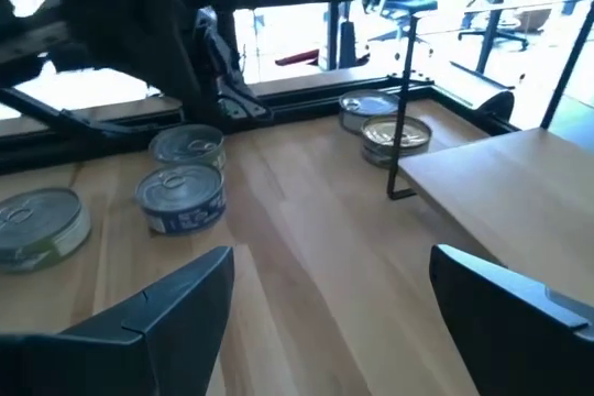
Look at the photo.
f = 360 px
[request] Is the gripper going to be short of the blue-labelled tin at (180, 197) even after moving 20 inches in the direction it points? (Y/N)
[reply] N
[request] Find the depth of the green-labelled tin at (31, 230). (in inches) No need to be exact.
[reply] 12
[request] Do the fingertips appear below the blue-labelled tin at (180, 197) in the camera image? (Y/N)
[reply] Y
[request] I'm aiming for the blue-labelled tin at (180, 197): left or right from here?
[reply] left
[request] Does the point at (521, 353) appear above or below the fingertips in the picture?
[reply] below
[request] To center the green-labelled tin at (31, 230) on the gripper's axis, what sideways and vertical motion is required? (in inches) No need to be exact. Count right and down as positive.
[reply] [-10, 3]
